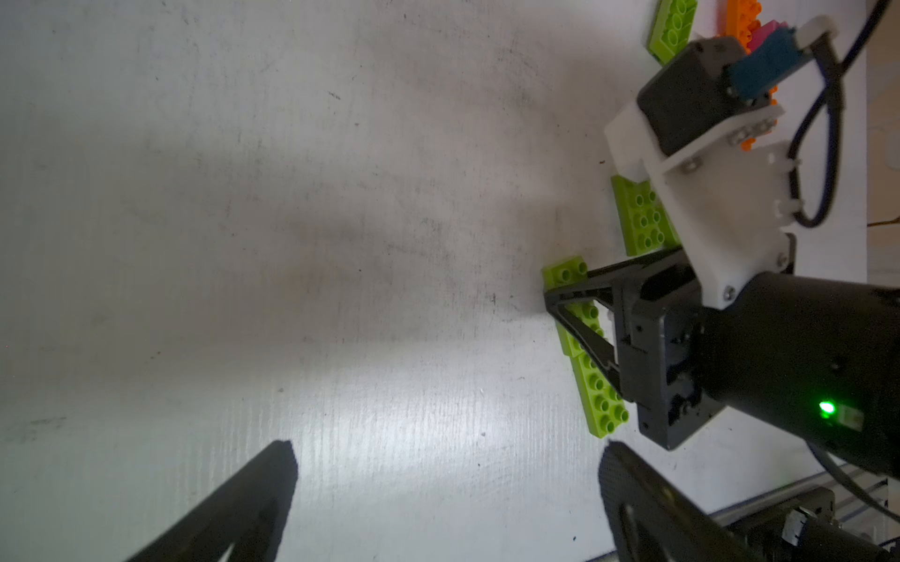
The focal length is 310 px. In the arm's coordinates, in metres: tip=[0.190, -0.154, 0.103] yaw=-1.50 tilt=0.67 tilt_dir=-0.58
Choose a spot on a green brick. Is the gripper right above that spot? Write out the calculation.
Green brick: at (670, 36)
Going straight down, the gripper lands at: (377, 383)
Gap right in the image ≈ 0.247 m
Gap up in the image ≈ 0.255 m
Image right, in the arm's axes = (cos(yaw), sin(yaw)) = (cos(-1.50), sin(-1.50)) = (0.071, -0.997)
Image up, in the arm's axes = (-sin(yaw), cos(yaw)) = (0.997, 0.071)
Move = gap right × image right + gap up × image up = 0.247 × (0.071, -0.997) + 0.255 × (0.997, 0.071) = (0.272, -0.228) m
Goal = tip + move = (0.190, -0.154) + (0.272, -0.228) = (0.462, -0.382) m
Distance to move = √(0.272² + (-0.228)²) = 0.355 m
Lined up (within 0.02 m)? 0.355 ≥ 0.02, so no
